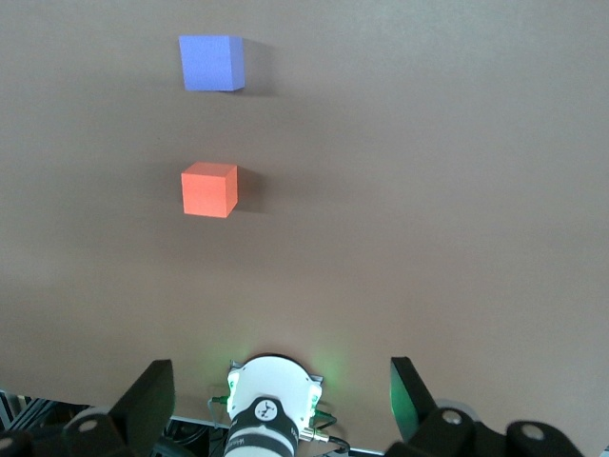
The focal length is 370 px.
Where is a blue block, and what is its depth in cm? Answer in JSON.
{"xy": [212, 59], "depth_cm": 43.1}
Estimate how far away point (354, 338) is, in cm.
67.8
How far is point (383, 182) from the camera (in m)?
0.54
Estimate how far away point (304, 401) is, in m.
0.68
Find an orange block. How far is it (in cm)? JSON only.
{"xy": [207, 183], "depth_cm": 50.5}
